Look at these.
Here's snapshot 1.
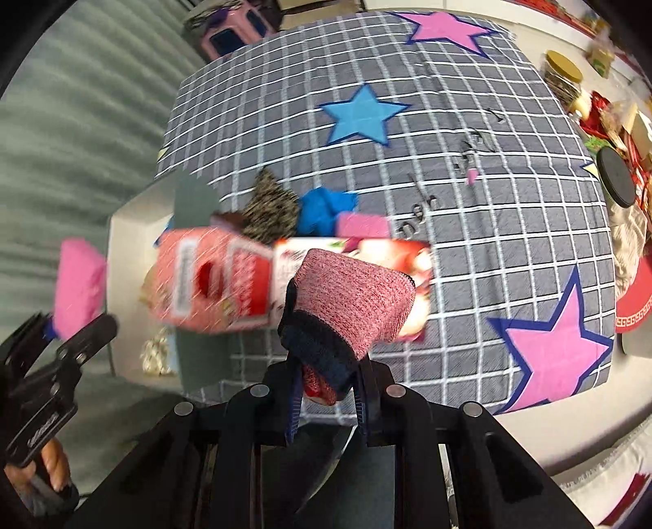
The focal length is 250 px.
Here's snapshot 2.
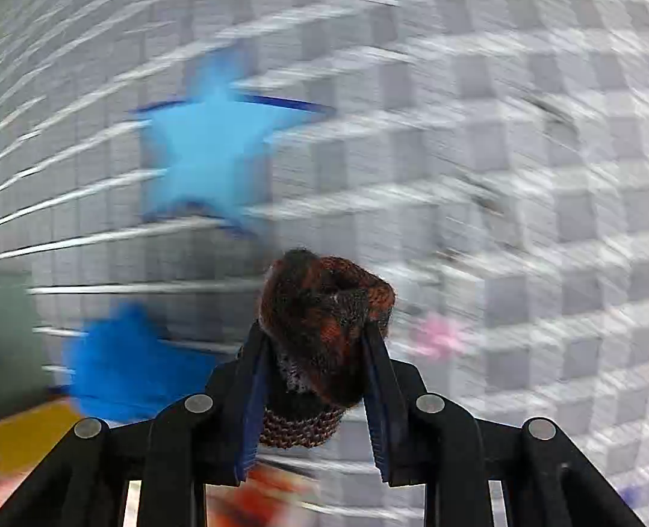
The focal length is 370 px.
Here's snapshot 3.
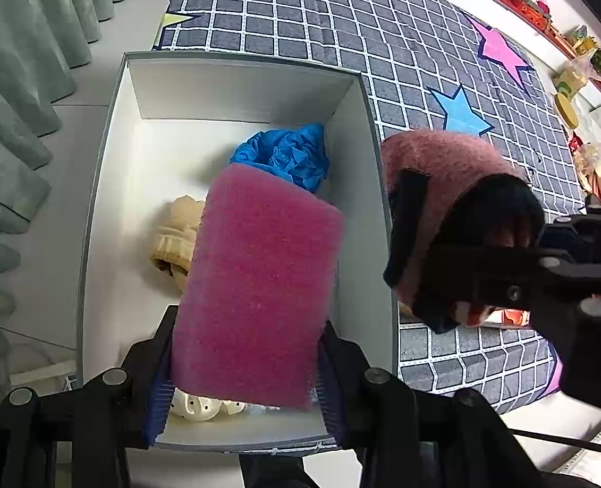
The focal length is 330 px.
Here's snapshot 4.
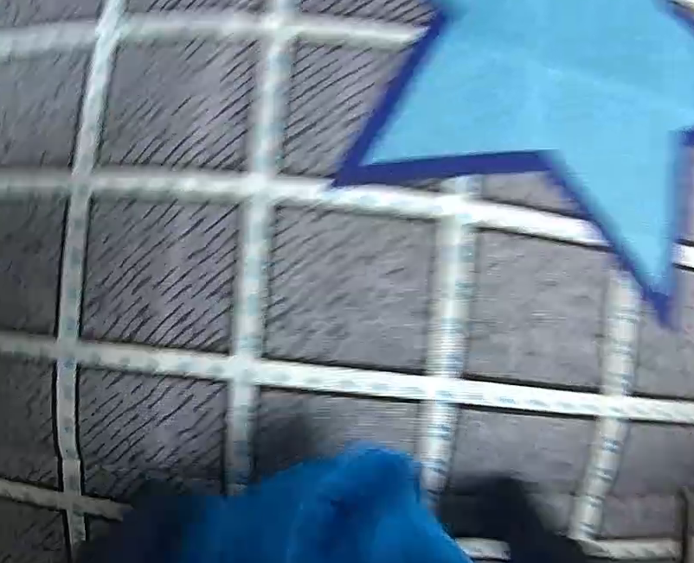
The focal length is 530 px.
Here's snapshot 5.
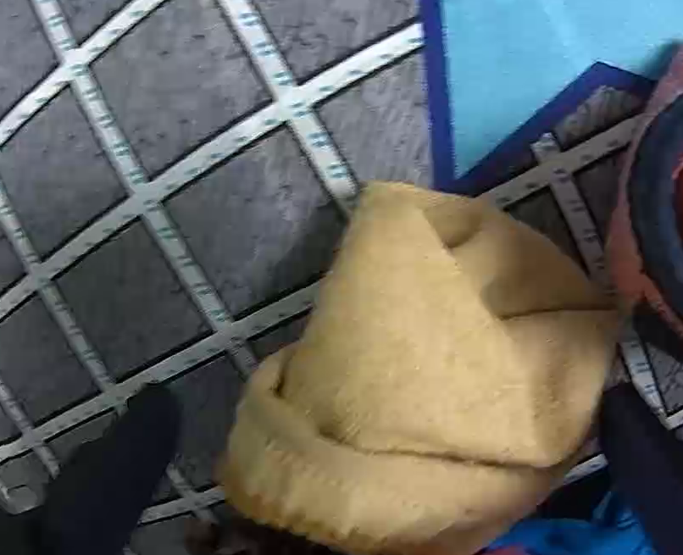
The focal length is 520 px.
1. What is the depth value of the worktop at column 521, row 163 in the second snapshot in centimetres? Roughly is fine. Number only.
15
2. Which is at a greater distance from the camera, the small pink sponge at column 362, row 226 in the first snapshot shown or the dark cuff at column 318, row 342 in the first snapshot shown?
small pink sponge
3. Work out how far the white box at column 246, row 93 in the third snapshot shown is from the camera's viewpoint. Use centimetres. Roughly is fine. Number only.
27
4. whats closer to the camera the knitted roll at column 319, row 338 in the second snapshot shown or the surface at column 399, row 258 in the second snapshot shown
knitted roll at column 319, row 338 in the second snapshot shown
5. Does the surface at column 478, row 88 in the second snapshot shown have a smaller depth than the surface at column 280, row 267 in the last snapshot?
no
